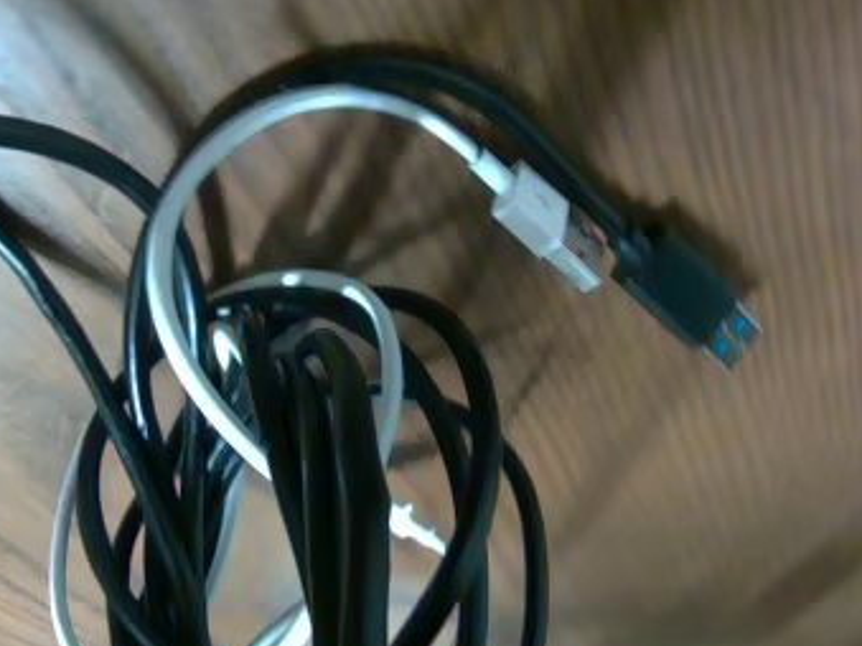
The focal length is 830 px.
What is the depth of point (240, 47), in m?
0.132
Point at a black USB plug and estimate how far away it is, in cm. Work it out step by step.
Location: (667, 270)
Endpoints: (660, 318), (710, 265)
Apparent size = sqrt((710 - 660)**2 + (318 - 265)**2) = 73 px
Actual size ~ 1.5 cm
Distance from the camera = focal length * actual size / apparent size = 830 * 1.5 / 73 = 17.1 cm
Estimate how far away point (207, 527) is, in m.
0.173
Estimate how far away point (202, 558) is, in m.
0.171
